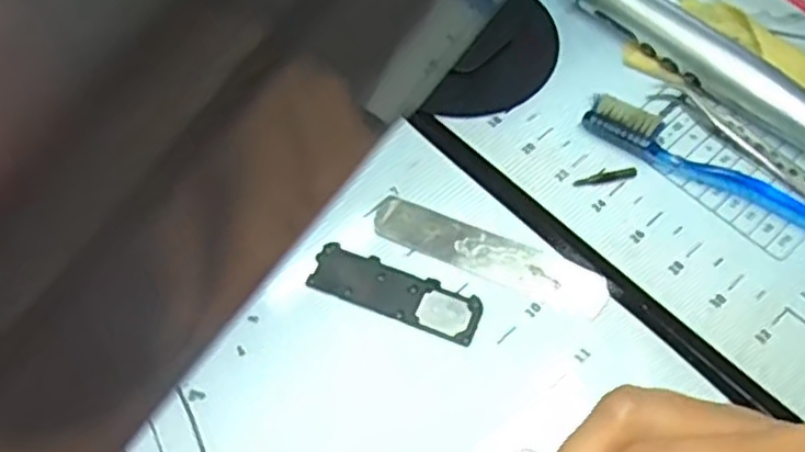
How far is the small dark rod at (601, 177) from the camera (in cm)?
32.8
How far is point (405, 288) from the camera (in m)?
0.298
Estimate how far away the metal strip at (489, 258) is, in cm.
30.9
